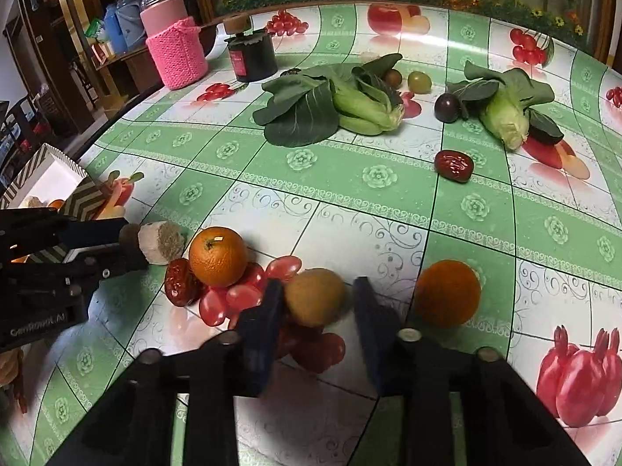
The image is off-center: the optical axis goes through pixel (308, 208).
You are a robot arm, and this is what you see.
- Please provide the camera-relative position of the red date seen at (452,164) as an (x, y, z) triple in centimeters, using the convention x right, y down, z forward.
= (8.7, -3.3, 15.7)
